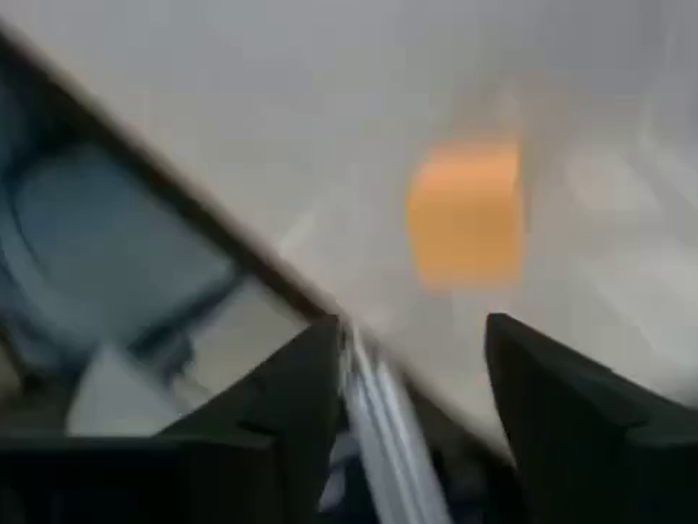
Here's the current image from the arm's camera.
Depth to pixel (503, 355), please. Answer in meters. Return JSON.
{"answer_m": 0.095}
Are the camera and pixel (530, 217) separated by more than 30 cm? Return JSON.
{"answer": false}
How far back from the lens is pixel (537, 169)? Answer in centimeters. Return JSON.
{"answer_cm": 14.1}
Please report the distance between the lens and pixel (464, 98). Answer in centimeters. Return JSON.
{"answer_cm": 13.8}
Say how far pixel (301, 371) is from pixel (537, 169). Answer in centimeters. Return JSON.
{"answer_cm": 10.3}
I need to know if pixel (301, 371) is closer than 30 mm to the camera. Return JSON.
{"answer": false}
